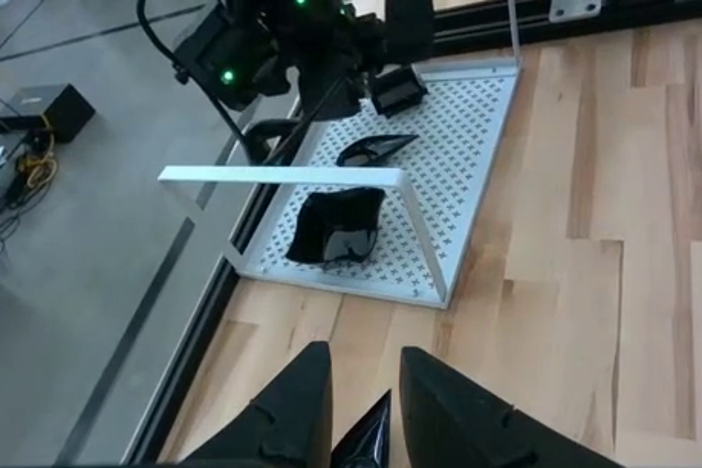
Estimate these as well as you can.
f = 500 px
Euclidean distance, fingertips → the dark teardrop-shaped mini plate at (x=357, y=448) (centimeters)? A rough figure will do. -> 28 centimeters.
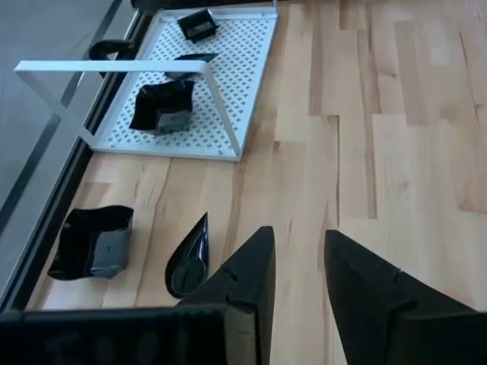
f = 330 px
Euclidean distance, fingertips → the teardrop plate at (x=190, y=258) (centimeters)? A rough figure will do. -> 29 centimeters.
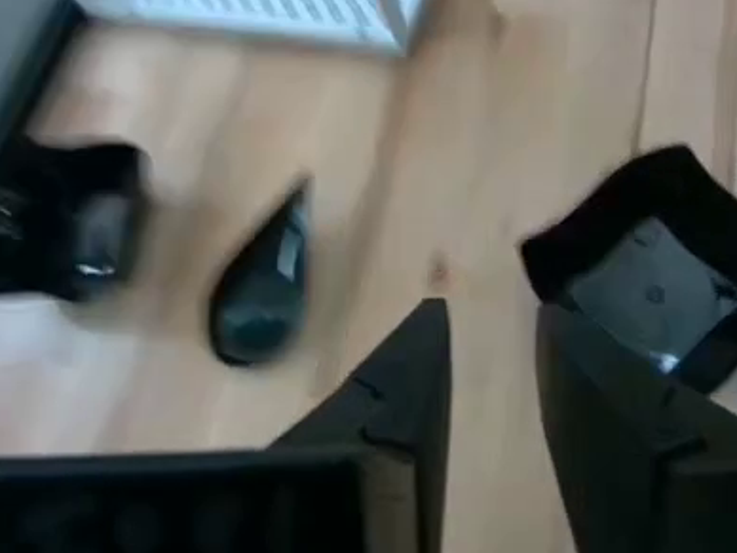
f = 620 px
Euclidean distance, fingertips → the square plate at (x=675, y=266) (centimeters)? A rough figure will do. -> 18 centimeters.
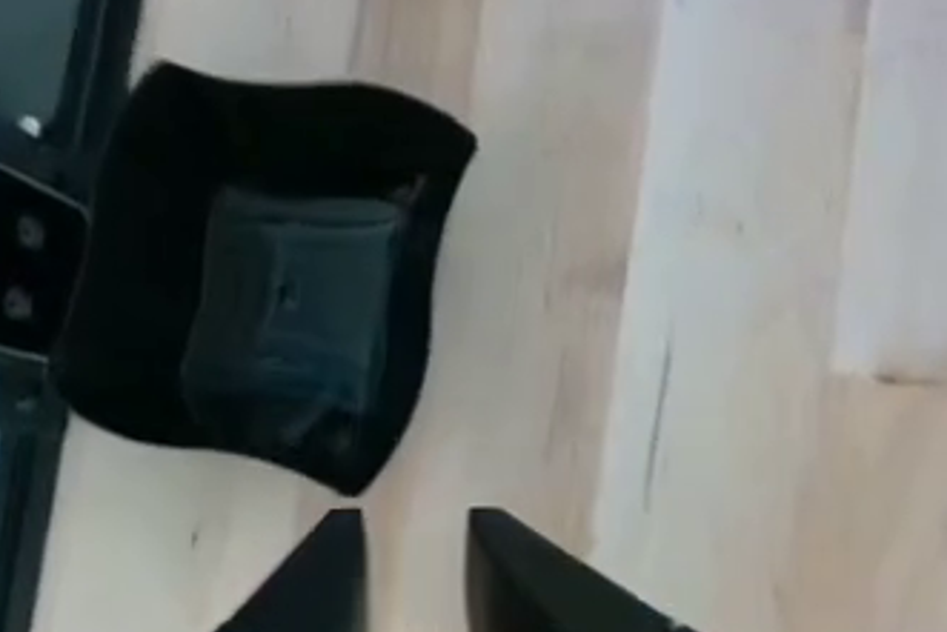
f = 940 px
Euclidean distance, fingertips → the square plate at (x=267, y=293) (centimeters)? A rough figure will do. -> 14 centimeters.
